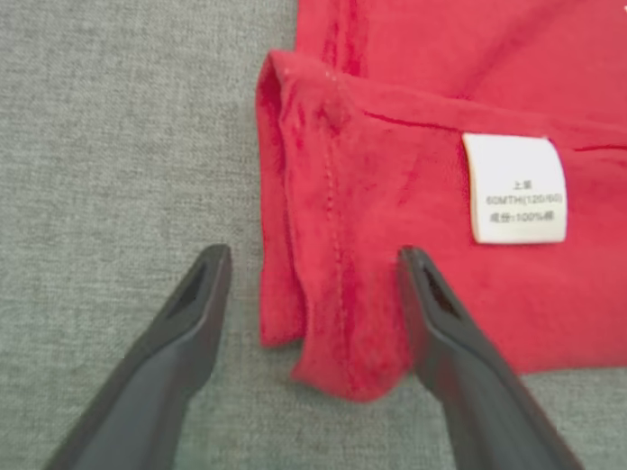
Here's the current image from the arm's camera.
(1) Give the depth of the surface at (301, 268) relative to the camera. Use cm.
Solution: It's roughly 10.1 cm from the lens.
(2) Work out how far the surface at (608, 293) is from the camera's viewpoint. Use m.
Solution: I'd say 0.124 m.
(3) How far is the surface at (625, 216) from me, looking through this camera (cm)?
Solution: 14.0 cm.
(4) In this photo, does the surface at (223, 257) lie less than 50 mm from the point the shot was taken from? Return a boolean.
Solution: False
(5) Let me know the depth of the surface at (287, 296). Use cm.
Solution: Maybe 10.6 cm.
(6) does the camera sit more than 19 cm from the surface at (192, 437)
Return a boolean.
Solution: False
